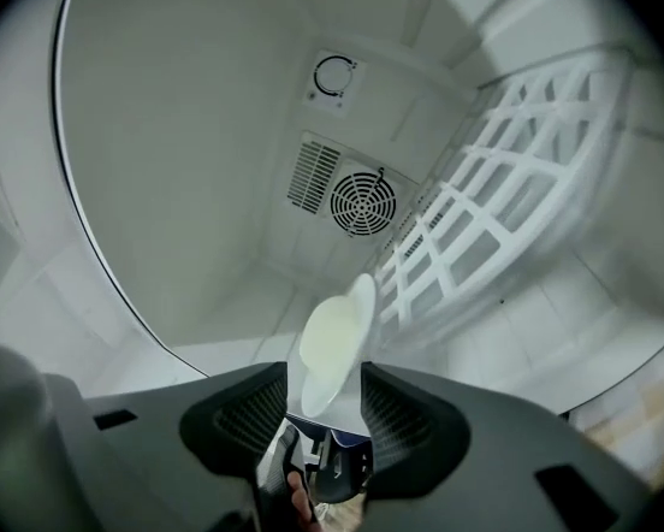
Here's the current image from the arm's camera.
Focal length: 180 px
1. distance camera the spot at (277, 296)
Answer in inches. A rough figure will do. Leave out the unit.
11
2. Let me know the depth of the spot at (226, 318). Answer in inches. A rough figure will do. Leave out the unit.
9
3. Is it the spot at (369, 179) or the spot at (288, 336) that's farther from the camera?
spot at (288, 336)
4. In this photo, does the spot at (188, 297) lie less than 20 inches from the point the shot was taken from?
yes
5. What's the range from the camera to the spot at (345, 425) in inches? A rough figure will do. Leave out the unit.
7
